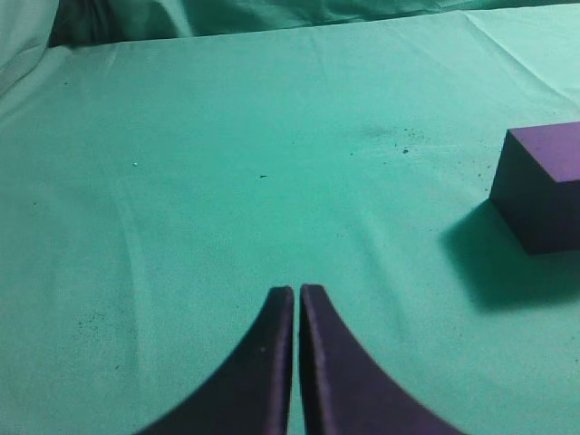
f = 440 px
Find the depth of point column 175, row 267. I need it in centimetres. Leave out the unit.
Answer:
32.1
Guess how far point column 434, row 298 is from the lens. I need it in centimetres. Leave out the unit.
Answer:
28.1
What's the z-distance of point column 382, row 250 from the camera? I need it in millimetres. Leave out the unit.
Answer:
317
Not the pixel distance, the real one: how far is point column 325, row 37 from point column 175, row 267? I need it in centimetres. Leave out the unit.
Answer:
43.9
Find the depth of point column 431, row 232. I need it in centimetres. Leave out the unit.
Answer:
32.7
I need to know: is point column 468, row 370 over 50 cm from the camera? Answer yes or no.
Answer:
No.
